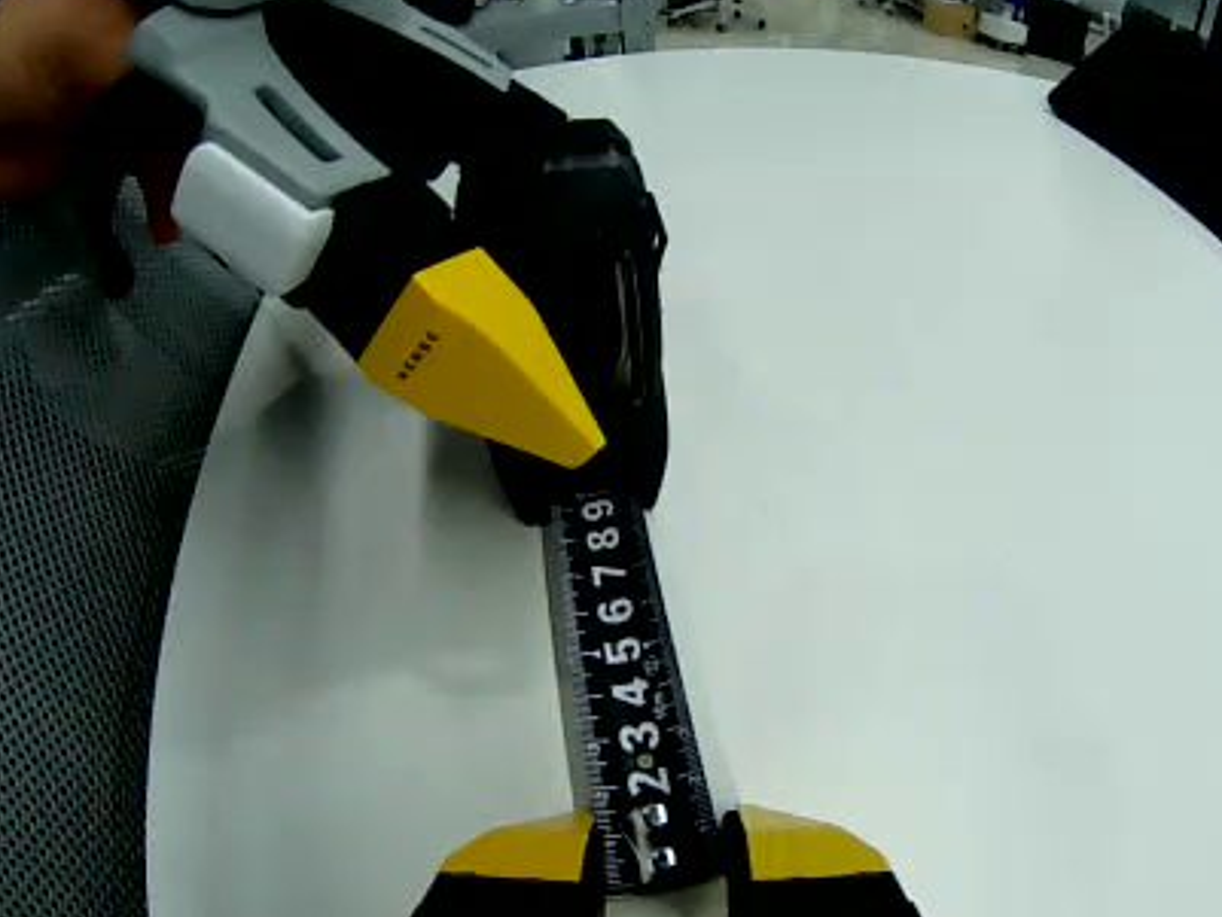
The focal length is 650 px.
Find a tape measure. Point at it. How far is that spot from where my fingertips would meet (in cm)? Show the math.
Where the fingertips would meet: pixel (664, 804), depth ≈ 12.5 cm
Tape measure: pixel (626, 708), depth ≈ 12.5 cm
Ahead = object depth - fingertip depth = 12.5 - 12.5 = 0.0 cm
Right of the fingertips ≈ -0.8 cm
Down from the fingertips ≈ -2.2 cm
Total distance = sqrt(ahead^2 + right^2 + down^2) = sqrt(0.0^2 + (-0.8)^2 + (-2.2)^2) = 2.3 cm
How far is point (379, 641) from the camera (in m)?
0.152
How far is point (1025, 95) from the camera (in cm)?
40.6
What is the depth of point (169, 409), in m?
0.207
